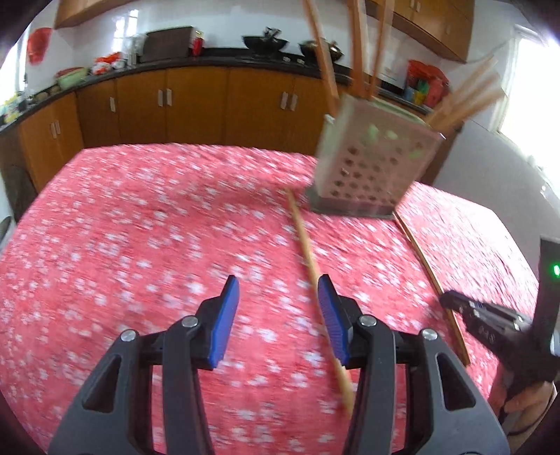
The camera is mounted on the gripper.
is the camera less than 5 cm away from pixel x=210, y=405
no
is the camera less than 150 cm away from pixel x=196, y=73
yes
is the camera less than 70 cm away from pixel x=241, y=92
no
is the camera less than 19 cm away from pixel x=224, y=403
yes
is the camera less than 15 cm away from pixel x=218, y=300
yes
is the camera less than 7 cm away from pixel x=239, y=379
no
